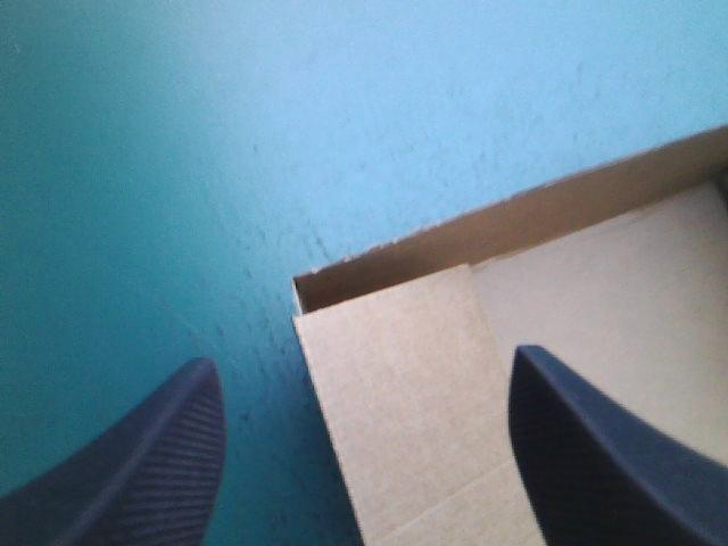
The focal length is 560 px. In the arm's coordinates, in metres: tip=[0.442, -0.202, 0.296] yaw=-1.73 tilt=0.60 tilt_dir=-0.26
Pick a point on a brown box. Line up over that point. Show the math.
Brown box: at (597, 266)
Going straight down, the gripper lands at: (345, 386)
Gap right in the picture ≈ 0.157 m
Gap up in the picture ≈ 0.066 m
Picture right, in the arm's axes = (cos(yaw), sin(yaw)) = (cos(-1.73), sin(-1.73)) = (-0.159, -0.987)
Picture up, in the arm's axes = (-sin(yaw), cos(yaw)) = (0.987, -0.159)
Move = gap right × picture right + gap up × picture up = 0.157 × (-0.159, -0.987) + 0.066 × (0.987, -0.159) = (0.040, -0.165) m
New position = tip + move = (0.442, -0.202) + (0.040, -0.165) = (0.482, -0.367) m
Length of the move = √(0.040² + (-0.165)²) = 0.170 m
Lined up before the move (within 0.02 m)? 0.170 ≥ 0.02, so no
